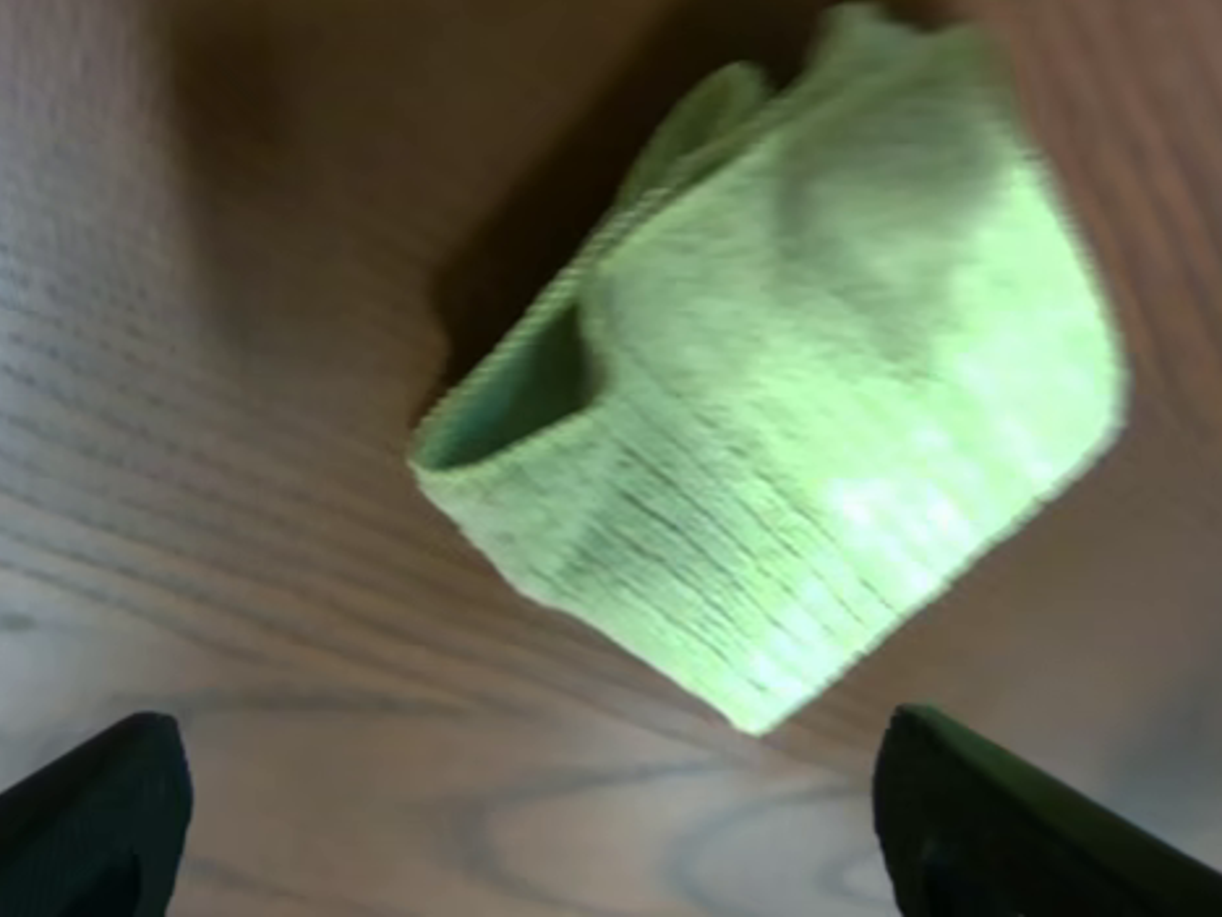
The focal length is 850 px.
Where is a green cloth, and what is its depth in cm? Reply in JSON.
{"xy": [797, 393], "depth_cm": 16.8}
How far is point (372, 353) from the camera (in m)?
0.172
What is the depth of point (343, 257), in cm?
16.1
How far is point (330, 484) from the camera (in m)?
0.181
